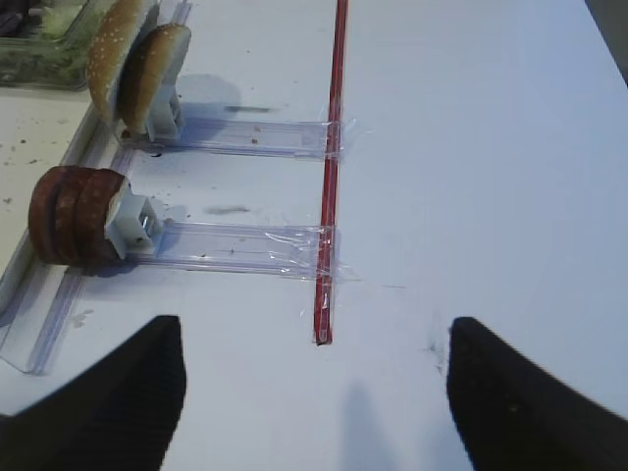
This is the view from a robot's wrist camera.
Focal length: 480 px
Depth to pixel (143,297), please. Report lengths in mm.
312 mm

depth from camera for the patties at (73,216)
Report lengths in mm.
280 mm

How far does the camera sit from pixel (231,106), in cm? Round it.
42 cm

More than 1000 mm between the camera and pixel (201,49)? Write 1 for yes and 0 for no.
0

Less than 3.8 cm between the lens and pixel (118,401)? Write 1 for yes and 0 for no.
0

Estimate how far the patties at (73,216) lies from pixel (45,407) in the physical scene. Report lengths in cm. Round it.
23 cm

